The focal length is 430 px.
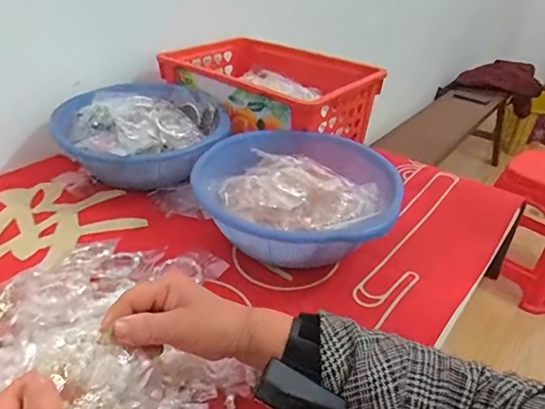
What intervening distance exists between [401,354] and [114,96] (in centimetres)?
58.1

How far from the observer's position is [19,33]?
0.73 metres

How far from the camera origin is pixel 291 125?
2.199 ft

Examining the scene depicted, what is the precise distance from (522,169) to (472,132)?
882 mm

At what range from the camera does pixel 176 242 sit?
22.21 inches

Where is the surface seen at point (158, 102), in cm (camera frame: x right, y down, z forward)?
(-18.5, -16.6, 69.6)

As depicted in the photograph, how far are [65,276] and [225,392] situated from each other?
23.0 cm

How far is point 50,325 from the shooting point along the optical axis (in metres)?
0.42

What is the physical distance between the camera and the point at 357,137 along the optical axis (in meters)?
0.80

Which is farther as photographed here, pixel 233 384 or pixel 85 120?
pixel 85 120

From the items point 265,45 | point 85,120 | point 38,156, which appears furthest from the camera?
point 265,45

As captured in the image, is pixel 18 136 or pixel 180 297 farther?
pixel 18 136

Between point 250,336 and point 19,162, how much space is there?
588 mm

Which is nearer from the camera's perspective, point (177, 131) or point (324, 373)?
point (324, 373)

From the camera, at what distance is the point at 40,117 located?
767 millimetres

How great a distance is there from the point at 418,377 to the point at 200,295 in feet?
0.62

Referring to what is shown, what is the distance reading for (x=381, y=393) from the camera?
0.34m

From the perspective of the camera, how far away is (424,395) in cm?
34.0

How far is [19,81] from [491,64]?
183.7cm

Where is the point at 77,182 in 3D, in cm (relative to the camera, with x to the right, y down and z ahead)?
(-31.0, -3.6, 67.9)

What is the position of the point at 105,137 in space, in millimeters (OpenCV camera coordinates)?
(-237, -95, 608)

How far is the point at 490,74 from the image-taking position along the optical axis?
1.87 meters

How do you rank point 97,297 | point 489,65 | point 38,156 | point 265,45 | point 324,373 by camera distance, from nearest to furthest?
point 324,373
point 97,297
point 38,156
point 265,45
point 489,65
